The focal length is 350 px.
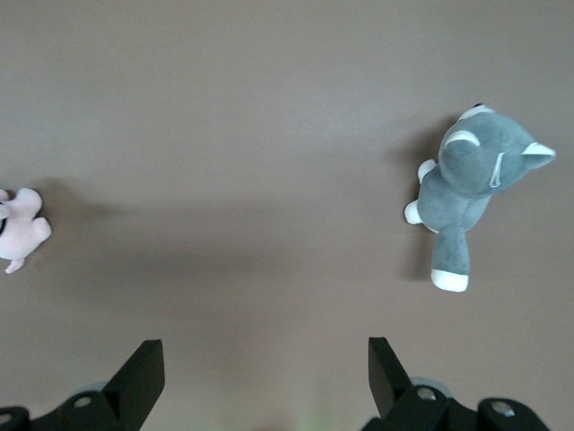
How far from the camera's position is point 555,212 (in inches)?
23.88

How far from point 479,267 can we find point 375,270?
189 mm

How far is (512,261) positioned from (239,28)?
62.5 centimetres

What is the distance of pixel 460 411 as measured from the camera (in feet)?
0.341

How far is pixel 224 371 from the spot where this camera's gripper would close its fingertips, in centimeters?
57.4

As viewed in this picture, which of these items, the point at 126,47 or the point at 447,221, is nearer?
the point at 447,221

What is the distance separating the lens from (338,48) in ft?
1.857

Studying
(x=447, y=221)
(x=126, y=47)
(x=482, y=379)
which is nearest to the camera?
(x=447, y=221)

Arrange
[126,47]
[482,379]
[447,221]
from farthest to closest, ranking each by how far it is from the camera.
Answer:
[482,379]
[126,47]
[447,221]

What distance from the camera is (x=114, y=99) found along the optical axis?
585mm

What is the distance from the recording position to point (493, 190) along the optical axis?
0.469 m

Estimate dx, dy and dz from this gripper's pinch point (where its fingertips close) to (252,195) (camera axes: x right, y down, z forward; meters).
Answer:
(-0.053, -0.098, 0.446)

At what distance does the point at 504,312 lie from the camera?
0.642 m

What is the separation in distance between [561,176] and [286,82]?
50.1 centimetres

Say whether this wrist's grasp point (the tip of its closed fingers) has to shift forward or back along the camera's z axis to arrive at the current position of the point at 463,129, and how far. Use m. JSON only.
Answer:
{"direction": "forward", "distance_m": 0.291}

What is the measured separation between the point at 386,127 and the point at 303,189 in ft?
0.569

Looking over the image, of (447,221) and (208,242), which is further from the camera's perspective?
(208,242)

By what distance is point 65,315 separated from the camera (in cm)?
65.6

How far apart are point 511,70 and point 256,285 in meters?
0.568

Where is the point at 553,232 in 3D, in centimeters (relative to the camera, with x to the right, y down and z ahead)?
(47.2, 2.7, 61.3)

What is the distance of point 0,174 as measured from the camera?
0.609 meters

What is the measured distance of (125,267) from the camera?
637 mm

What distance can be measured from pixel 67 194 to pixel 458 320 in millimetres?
751

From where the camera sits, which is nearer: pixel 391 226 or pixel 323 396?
pixel 391 226

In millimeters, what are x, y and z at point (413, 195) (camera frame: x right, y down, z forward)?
(216, -38, 605)

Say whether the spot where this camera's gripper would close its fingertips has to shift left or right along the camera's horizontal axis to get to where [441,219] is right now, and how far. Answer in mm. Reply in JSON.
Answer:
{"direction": "right", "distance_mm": 245}

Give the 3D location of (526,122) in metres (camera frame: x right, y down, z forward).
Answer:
(0.401, -0.159, 0.579)
